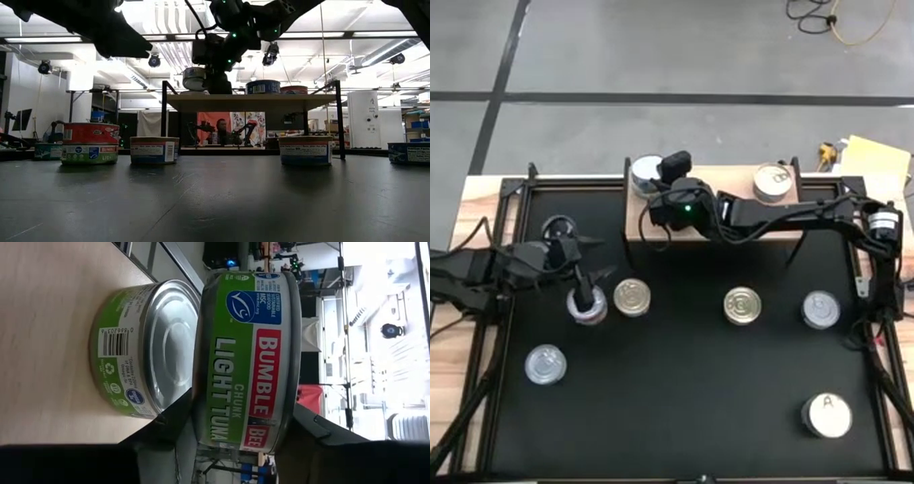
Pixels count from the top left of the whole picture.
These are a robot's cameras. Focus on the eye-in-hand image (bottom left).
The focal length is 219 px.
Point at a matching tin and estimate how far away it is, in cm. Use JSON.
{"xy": [134, 352], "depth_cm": 9.8}
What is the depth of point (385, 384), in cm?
349.6
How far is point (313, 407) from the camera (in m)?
3.578
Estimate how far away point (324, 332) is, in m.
3.994
